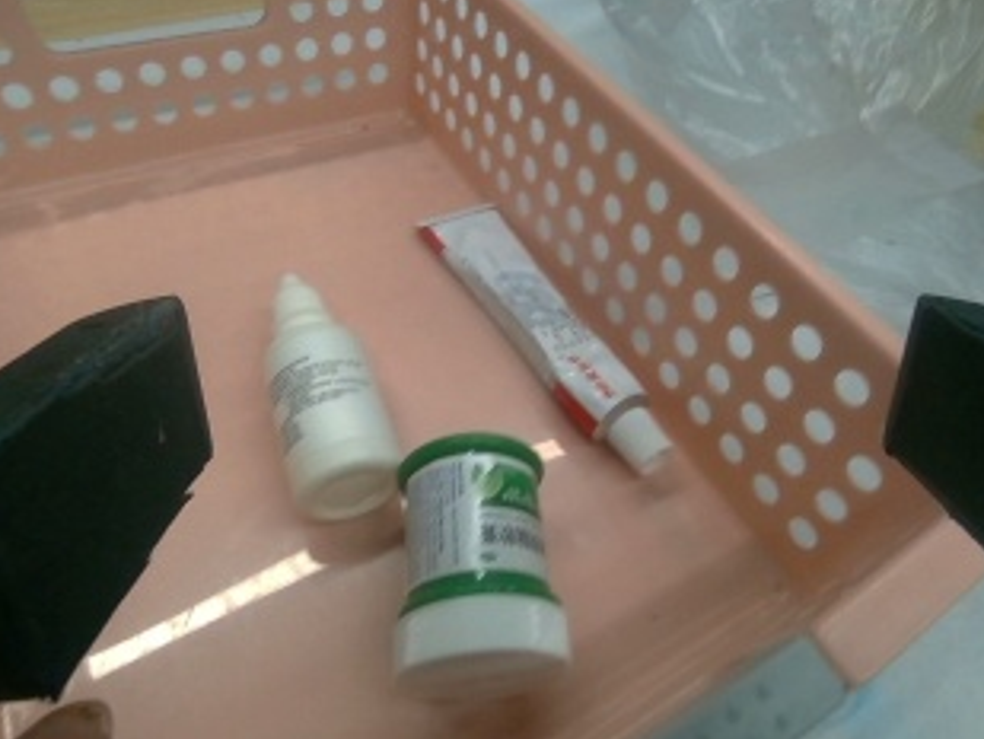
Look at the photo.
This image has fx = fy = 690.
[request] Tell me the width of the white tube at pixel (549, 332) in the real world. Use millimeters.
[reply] My estimate is 23 millimeters.
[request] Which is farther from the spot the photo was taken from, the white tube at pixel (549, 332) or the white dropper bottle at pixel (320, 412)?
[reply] Farther: the white tube
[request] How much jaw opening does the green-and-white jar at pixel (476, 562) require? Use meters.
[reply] I'd say 0.032 meters.
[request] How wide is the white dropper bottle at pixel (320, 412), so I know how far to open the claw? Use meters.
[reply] About 0.029 meters, judging by the image.
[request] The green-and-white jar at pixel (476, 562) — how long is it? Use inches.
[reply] I make the green-and-white jar at pixel (476, 562) about 2.4 inches.
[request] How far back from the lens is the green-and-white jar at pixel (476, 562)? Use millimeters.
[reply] Roughly 156 millimeters from the viewpoint.
